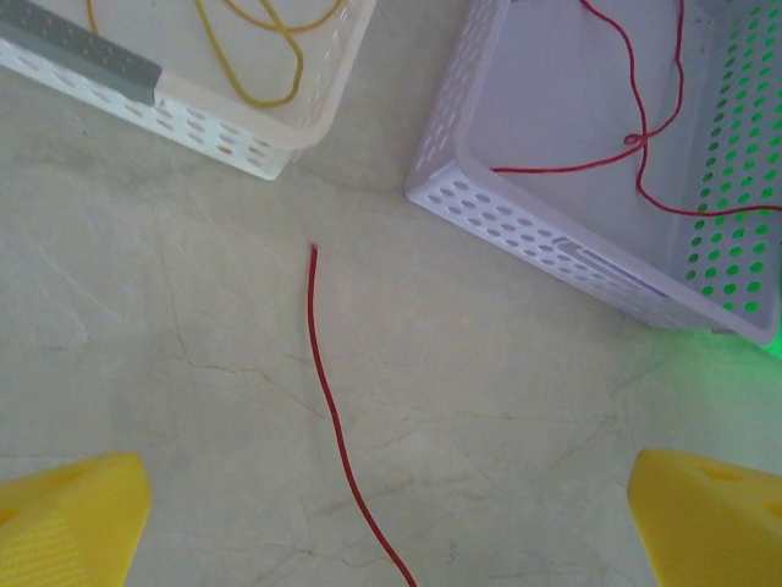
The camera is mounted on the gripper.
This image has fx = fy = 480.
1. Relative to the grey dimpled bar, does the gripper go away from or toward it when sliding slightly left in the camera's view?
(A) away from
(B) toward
B
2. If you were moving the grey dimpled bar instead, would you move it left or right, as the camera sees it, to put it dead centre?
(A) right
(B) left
A
